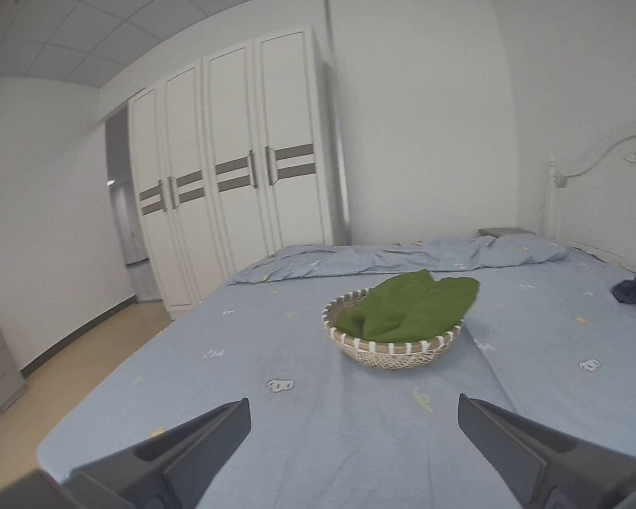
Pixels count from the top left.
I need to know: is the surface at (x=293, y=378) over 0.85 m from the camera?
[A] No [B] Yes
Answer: A
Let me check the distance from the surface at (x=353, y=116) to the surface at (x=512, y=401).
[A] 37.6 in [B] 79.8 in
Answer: B
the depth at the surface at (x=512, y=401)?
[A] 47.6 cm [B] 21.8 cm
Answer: B
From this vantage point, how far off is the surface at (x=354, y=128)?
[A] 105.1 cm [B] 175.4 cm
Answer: B
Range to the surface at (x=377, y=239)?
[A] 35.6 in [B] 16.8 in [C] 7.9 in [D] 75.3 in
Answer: D
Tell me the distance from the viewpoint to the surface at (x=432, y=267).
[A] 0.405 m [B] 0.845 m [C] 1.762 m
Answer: B
